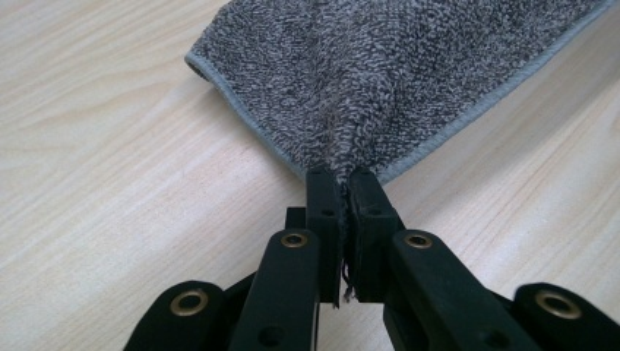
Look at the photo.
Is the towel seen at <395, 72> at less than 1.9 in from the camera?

No.

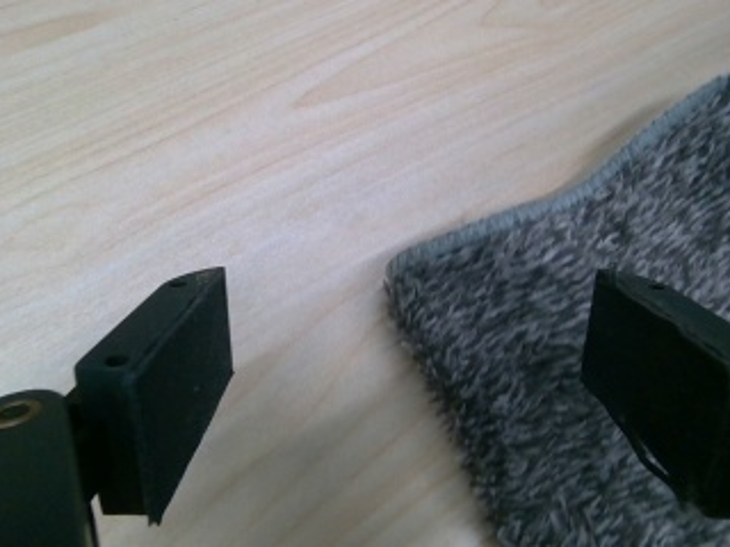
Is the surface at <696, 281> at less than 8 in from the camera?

Yes.

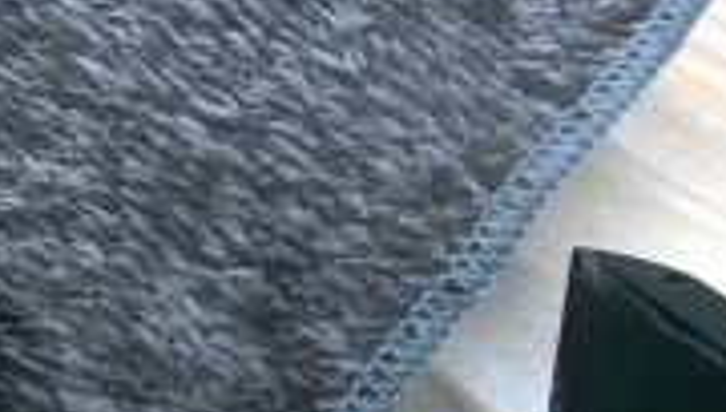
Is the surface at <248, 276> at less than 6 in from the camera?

Yes.

